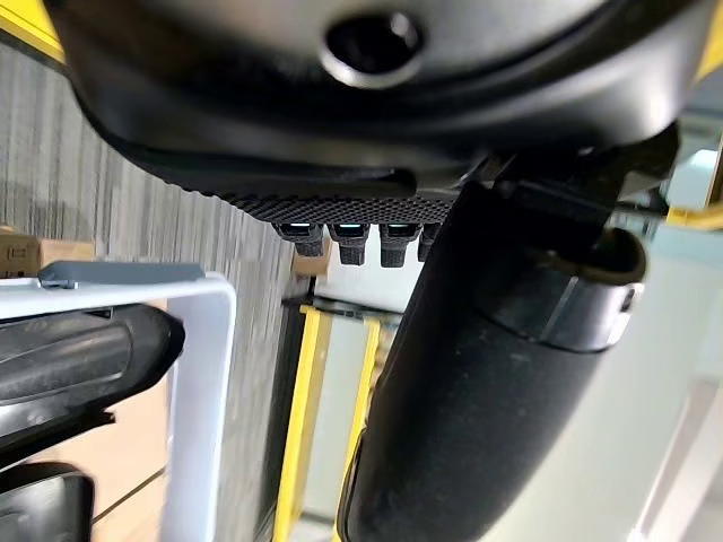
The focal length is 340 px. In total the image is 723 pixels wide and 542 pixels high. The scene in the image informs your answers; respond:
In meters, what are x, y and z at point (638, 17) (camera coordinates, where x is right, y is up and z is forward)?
(0.028, 0.029, 0.036)

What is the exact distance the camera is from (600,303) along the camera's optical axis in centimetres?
5.7

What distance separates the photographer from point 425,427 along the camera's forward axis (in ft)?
0.271

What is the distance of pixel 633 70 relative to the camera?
0.129 ft

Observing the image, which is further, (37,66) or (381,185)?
(37,66)

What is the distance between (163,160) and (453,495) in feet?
0.319

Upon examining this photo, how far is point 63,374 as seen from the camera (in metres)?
0.358

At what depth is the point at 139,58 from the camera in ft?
0.148

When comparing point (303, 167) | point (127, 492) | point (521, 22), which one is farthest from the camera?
point (127, 492)

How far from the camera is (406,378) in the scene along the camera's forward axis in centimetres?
8.3

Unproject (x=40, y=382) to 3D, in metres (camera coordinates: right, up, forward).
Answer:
(-0.338, -0.094, 0.336)

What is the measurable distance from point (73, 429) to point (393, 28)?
52.2 centimetres

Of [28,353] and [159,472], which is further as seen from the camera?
[159,472]

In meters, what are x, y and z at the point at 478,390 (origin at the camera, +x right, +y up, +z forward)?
(0.021, -0.022, 0.074)

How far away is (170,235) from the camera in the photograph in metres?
0.962

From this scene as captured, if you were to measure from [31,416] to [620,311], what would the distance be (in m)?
0.491

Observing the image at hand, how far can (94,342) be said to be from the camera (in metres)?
0.387

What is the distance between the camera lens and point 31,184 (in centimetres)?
60.4

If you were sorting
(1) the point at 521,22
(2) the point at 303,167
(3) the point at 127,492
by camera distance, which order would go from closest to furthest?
1. (1) the point at 521,22
2. (2) the point at 303,167
3. (3) the point at 127,492

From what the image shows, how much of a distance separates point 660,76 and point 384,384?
3.11 inches

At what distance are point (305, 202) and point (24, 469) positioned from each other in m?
0.450

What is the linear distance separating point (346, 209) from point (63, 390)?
446mm

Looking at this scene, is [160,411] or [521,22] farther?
[160,411]
